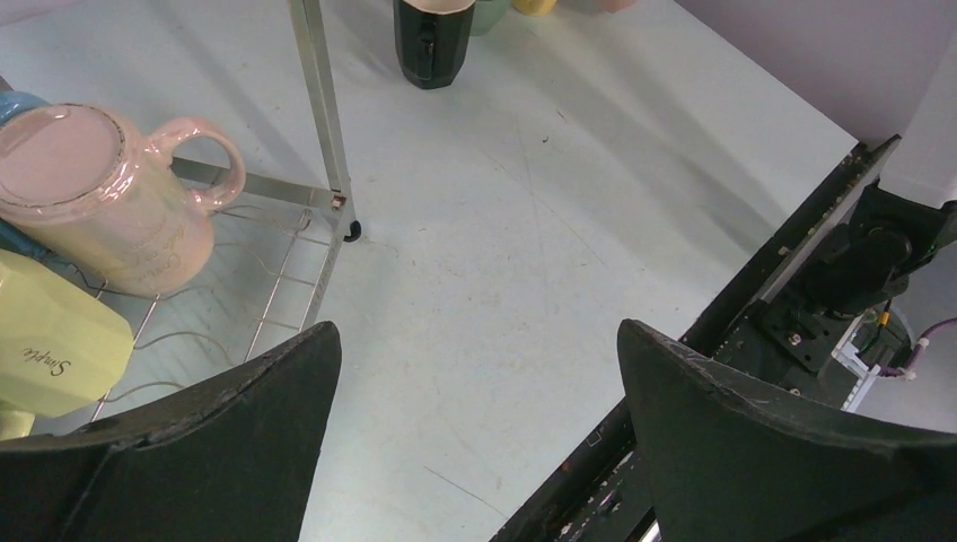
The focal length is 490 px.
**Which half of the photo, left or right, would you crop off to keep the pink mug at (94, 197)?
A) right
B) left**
A

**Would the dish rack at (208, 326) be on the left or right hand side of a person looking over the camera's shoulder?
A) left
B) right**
A

